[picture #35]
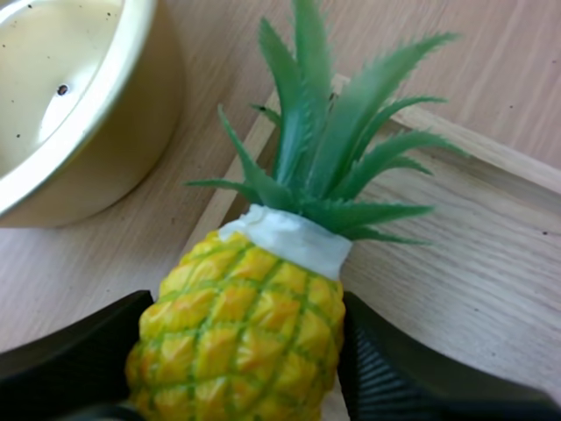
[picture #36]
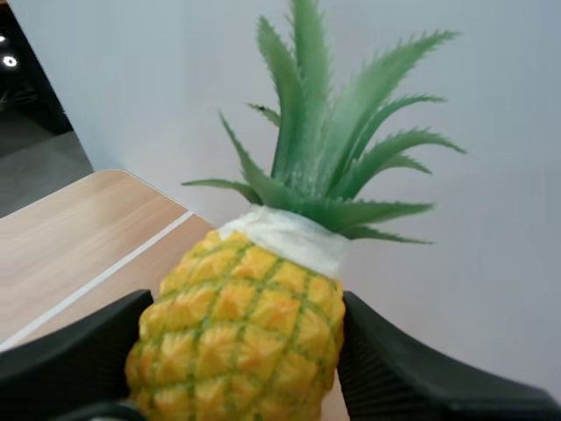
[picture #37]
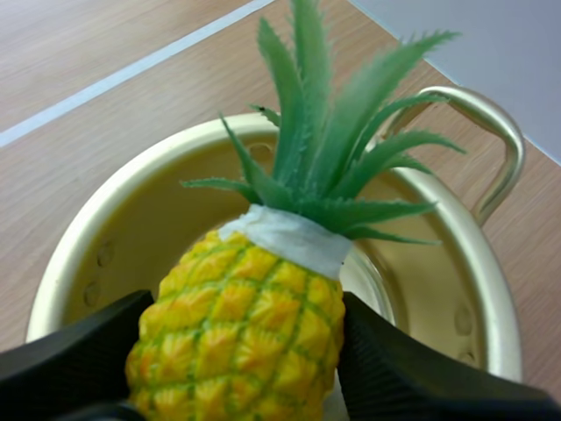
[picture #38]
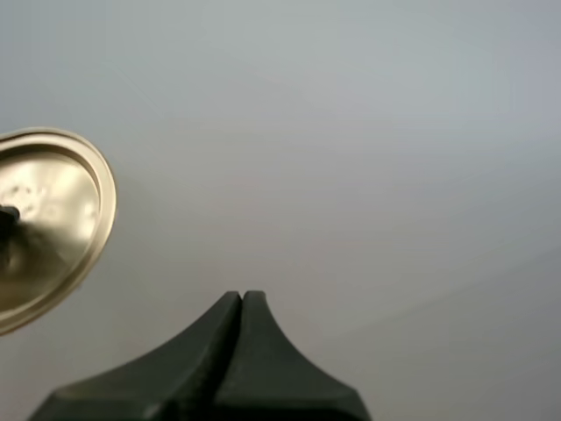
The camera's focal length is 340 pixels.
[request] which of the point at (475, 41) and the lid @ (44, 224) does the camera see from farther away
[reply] The point at (475, 41) is the more distant one.
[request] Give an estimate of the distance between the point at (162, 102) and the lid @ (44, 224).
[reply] 21.0 cm or so.
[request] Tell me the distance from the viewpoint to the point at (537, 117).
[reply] About 37.3 cm from the camera.
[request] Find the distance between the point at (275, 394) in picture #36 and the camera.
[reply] I'd estimate 7.6 cm.
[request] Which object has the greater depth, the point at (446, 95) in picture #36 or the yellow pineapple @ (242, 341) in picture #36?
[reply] My answer is the point at (446, 95) in picture #36.
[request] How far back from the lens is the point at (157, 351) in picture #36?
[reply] Depth: 8.2 cm.
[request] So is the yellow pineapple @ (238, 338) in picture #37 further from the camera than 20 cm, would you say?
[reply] no
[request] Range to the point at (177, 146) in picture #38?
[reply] Close to 40.7 cm.
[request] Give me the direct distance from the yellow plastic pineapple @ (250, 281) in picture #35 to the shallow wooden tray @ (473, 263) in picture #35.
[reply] Looks like 9.3 cm.
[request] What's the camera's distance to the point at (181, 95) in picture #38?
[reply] I'd estimate 40.3 cm.
